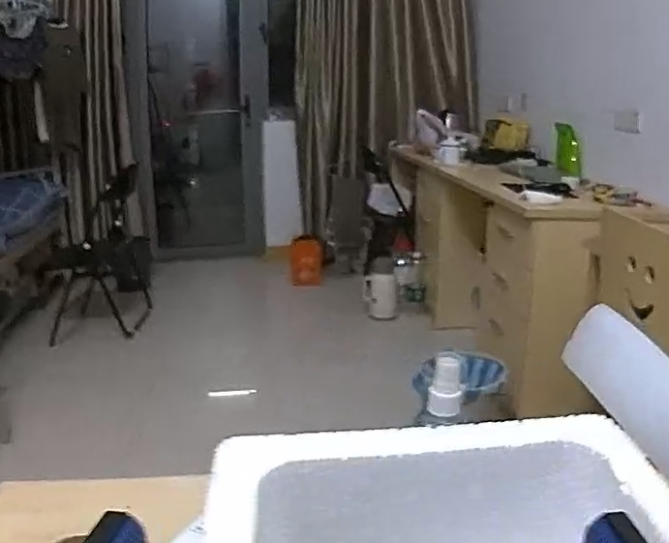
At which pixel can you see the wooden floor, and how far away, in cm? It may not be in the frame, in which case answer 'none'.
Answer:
none
Any white foam box in view? Reply YES or NO.
Answer:
YES
